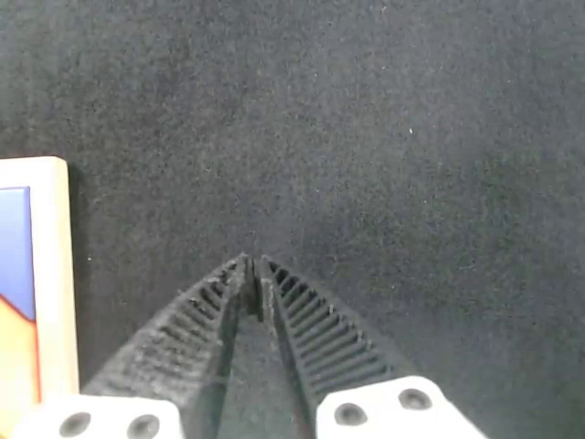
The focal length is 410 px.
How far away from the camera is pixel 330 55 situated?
16.1 centimetres

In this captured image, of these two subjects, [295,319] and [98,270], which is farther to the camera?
[98,270]

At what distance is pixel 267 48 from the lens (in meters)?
0.161

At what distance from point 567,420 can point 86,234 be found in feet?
0.635

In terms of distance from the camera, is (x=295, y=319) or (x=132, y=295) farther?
(x=132, y=295)

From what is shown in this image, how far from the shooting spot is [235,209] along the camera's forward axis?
158 mm

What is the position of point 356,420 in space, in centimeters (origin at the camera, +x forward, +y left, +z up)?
(7.7, -1.3, -3.8)

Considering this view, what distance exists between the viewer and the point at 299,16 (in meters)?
0.162

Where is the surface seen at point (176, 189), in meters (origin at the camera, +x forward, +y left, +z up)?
(0.159, 0.042, 0.009)

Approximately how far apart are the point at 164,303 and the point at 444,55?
14.2 centimetres

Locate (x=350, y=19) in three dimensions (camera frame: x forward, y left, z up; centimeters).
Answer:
(16.1, -2.4, 7.5)

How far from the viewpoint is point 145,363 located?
0.087 metres

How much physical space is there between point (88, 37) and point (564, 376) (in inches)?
8.75

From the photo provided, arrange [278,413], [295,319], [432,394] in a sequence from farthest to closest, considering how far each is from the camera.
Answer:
[278,413] → [295,319] → [432,394]

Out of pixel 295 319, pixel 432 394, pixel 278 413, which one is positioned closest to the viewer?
pixel 432 394

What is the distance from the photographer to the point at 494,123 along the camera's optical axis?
0.159 m

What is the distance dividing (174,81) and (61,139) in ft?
0.159

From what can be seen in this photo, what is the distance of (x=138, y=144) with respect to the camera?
16.0cm

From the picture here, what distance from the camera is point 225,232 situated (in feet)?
0.518

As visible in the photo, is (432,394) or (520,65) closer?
(432,394)

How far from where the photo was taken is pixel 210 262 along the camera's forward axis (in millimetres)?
157
